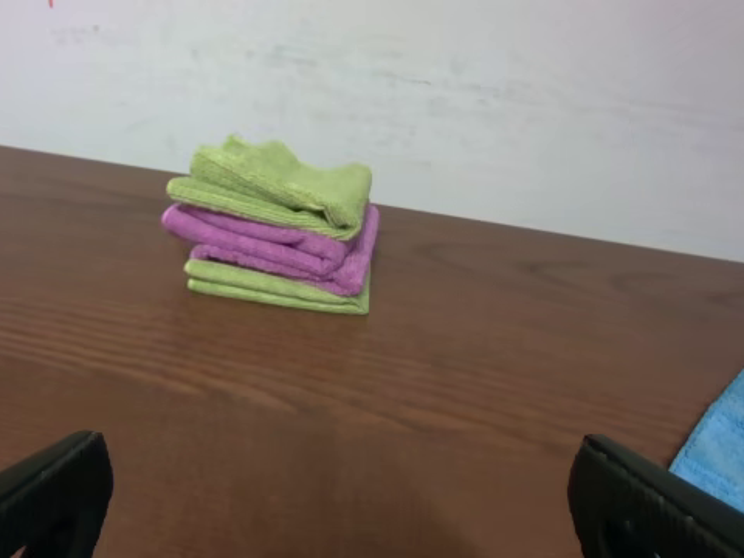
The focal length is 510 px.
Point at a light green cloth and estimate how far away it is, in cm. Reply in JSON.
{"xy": [250, 183], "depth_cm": 38.9}
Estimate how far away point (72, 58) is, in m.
0.624
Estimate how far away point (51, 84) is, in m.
0.642
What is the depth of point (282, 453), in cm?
29.7
